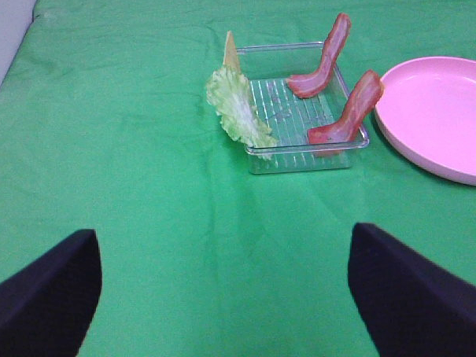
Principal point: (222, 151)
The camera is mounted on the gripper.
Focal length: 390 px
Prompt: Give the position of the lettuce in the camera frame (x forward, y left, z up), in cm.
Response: 43.8, -0.6, 6.9

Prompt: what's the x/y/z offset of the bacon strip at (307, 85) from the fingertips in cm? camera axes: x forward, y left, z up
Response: 41.7, -11.7, 12.3

